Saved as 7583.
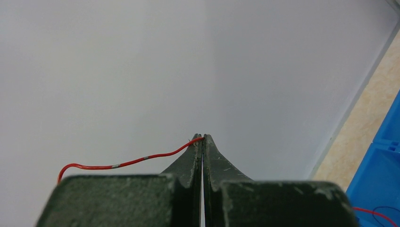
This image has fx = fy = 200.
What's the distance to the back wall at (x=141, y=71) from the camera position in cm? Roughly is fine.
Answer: 50 centimetres
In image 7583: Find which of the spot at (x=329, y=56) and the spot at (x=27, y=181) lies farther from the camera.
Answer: the spot at (x=329, y=56)
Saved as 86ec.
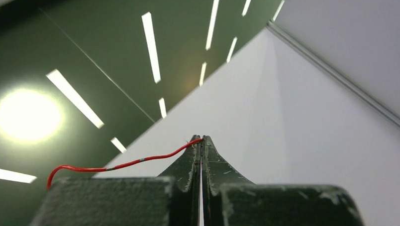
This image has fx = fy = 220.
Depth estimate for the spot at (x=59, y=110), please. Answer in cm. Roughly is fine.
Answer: 103 centimetres
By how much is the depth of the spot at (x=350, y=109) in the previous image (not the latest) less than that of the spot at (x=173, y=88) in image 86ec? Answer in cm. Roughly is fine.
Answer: 55 centimetres
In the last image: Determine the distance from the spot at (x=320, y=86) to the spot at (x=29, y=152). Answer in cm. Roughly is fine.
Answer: 127 centimetres
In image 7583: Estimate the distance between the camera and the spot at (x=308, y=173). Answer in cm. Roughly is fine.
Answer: 63 centimetres
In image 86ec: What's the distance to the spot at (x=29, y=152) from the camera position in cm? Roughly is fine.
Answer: 94 centimetres
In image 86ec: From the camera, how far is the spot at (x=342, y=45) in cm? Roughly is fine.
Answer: 80 centimetres
